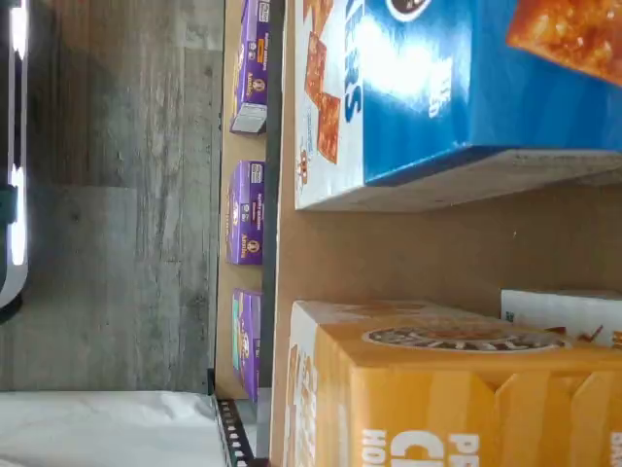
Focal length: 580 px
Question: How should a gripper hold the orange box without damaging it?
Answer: Gently, by its flat sides, without crushing it.

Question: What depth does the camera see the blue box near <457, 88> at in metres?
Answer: roughly 0.134 meters

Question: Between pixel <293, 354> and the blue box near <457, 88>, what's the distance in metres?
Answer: roughly 0.192 meters

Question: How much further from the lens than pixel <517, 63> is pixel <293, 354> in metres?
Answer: roughly 0.171 meters

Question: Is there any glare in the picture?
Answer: Yes, light reflects brightly off the glossy front of the blue box.

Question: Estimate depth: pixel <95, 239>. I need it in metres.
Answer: roughly 0.996 meters

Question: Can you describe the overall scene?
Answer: The view looks sideways at boxes on brown shelf-like surfaces, with a large blue box and an orange one close to the camera. Several purple boxes are lined up further away. On the left there is a grey wood-look floor and some white fabric.

